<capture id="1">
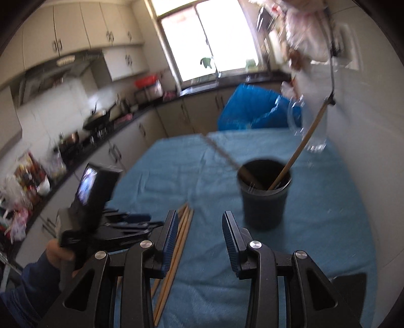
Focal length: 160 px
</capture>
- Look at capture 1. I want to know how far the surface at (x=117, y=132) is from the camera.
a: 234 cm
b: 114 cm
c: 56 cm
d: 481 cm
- b
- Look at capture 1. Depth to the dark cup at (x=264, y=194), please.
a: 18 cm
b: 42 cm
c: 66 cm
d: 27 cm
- a
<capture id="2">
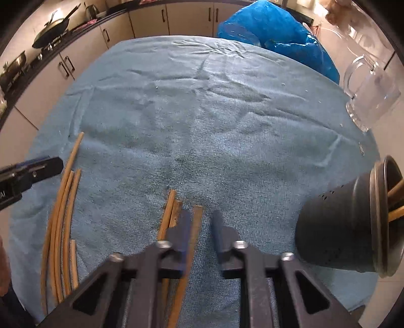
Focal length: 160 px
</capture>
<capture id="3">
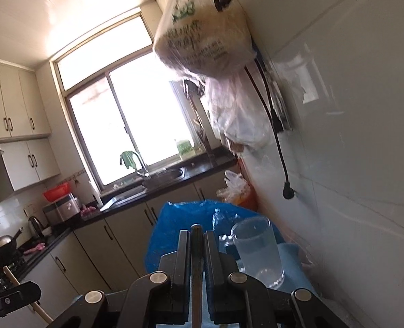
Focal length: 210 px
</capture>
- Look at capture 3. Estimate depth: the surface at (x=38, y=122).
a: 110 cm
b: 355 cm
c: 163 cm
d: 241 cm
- c
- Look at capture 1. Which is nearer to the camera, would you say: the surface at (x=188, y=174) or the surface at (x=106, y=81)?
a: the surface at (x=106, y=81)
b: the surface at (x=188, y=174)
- b
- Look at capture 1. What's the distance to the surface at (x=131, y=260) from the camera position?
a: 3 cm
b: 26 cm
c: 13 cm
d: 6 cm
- d
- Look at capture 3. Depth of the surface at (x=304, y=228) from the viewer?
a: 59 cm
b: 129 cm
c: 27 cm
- a
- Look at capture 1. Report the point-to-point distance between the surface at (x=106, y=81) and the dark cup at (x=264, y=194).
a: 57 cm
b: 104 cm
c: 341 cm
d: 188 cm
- d
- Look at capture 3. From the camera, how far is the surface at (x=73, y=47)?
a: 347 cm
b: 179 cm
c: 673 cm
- b
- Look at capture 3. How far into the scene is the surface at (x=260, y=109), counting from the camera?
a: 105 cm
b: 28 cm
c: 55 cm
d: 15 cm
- c
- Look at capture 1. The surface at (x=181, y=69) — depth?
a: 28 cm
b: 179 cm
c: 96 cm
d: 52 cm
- b
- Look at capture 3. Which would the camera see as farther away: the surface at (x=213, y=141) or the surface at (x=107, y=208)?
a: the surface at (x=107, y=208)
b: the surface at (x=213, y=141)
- b
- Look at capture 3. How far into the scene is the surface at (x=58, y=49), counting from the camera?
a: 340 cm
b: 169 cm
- b
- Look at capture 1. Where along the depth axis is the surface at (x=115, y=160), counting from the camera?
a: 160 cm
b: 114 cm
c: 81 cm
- b
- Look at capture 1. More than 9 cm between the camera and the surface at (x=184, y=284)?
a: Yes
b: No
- a
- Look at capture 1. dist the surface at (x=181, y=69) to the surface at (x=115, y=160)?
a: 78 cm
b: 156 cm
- b
